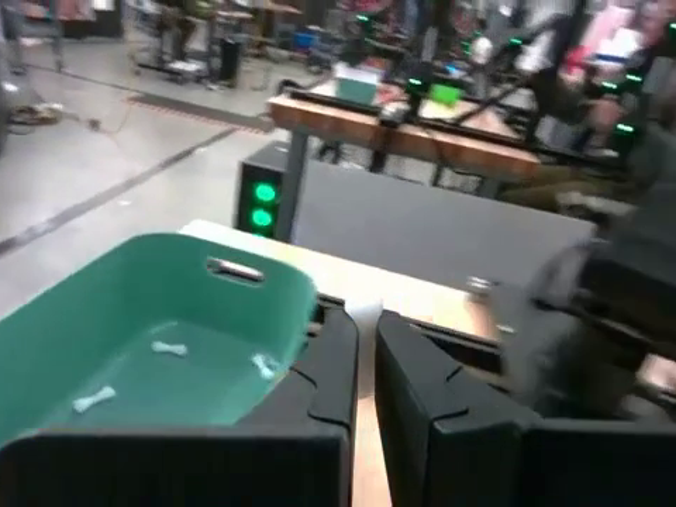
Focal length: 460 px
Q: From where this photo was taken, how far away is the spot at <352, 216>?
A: 132 cm
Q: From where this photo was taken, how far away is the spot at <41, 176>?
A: 248 cm
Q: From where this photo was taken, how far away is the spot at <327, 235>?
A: 136 cm
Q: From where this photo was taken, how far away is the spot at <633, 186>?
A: 142 cm
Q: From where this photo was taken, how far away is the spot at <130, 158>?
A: 297 cm
